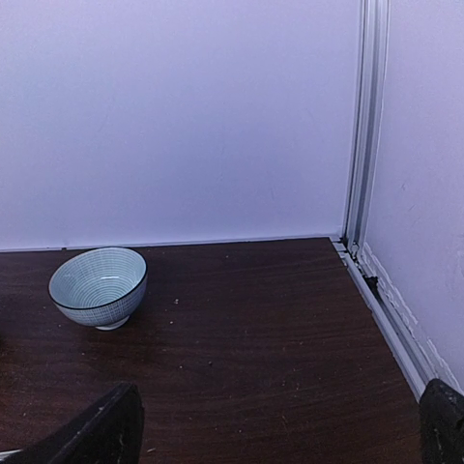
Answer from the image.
Give the along-axis distance from the fingertip plane to the blue-white bowl @ (97, 287). I need it in centimeters.
=> 21.8 cm
Estimate how far the blue-white bowl @ (97, 287) sits to the left or right of the gripper tips. I need it in centimeters.
=> 20.6 cm to the left
